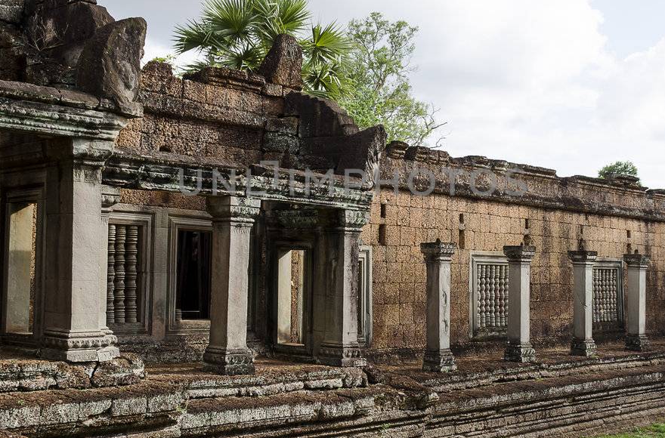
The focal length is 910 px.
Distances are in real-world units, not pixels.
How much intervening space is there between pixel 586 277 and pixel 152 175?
25.6 ft

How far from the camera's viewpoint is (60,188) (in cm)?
718

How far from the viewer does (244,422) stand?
7.79 m

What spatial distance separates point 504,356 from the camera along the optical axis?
41.2ft

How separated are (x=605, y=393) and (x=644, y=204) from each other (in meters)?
6.06

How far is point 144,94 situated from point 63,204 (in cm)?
204

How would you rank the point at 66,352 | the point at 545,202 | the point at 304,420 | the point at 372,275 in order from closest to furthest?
the point at 66,352 < the point at 304,420 < the point at 372,275 < the point at 545,202

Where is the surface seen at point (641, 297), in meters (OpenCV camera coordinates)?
(4.96, 1.27, 14.65)

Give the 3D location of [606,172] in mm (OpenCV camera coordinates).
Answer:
(18305, -3109, 60582)

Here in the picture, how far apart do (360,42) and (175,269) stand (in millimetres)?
19378

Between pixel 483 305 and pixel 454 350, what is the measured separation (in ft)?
3.03

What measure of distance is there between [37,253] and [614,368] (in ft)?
29.2

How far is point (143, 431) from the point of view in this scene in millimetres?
6989

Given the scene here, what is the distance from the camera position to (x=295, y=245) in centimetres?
977

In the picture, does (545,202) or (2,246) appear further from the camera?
(545,202)

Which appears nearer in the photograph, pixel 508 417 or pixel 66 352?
pixel 66 352

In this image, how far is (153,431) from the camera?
7.04m

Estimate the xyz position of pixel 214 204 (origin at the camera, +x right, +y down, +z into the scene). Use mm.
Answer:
(-1079, -137, 8368)

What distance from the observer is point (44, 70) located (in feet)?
25.3

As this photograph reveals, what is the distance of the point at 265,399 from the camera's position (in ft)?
26.8

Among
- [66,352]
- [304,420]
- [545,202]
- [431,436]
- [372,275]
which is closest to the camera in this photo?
[66,352]

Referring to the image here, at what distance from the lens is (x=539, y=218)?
1460 centimetres

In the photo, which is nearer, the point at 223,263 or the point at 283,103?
the point at 223,263
